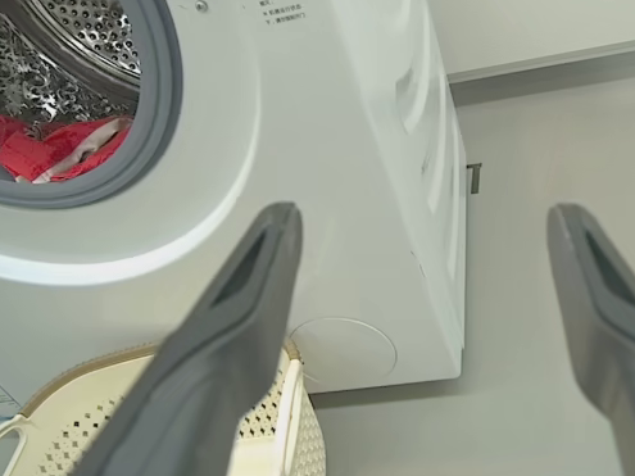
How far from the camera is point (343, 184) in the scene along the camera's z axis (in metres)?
0.47

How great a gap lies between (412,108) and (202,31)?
0.21 m

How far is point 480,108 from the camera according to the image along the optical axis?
104.4 centimetres

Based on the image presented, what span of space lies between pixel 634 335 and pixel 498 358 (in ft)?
1.93

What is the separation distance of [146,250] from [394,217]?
225 mm

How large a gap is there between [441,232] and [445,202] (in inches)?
2.16

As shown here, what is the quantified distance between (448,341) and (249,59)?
12.03 inches

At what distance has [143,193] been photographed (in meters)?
0.54

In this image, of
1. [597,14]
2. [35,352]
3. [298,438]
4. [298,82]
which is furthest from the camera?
[597,14]

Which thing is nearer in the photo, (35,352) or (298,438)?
(298,438)

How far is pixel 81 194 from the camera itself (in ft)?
1.79

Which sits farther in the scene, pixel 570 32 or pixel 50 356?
pixel 570 32

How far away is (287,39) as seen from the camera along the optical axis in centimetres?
40.2

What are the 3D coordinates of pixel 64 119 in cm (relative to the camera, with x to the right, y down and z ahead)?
(-23.7, -11.2, 62.1)

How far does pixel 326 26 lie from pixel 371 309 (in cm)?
25.7

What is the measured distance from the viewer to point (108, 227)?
0.57 m

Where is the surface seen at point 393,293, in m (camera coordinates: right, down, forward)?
(0.064, 0.047, 0.538)

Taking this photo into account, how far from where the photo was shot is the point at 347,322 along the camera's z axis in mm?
570

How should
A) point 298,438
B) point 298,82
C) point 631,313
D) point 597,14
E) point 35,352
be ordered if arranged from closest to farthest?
point 631,313 < point 298,82 < point 298,438 < point 35,352 < point 597,14

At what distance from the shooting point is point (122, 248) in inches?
22.77

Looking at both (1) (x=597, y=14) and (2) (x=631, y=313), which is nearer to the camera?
(2) (x=631, y=313)

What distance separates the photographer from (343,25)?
1.293 feet

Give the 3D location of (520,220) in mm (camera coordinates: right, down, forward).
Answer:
(257, -20, 787)
